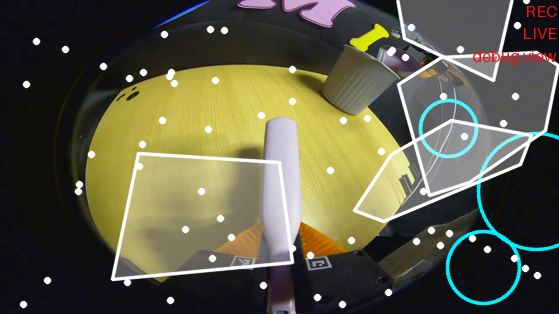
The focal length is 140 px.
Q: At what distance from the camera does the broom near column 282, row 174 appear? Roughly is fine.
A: 0.12 metres
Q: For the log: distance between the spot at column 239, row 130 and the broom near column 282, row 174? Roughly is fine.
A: 0.16 metres
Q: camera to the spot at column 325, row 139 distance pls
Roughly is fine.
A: 0.29 metres
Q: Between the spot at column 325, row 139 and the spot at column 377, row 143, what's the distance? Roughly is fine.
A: 0.23 metres
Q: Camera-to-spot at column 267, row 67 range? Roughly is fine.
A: 0.41 metres
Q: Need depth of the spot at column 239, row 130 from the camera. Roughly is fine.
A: 0.23 metres
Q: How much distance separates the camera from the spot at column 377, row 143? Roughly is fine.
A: 0.36 metres
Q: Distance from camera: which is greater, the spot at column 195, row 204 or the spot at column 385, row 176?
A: the spot at column 385, row 176
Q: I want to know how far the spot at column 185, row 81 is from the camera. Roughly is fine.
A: 0.26 metres
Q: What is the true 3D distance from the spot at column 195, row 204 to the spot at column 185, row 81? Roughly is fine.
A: 0.36 metres
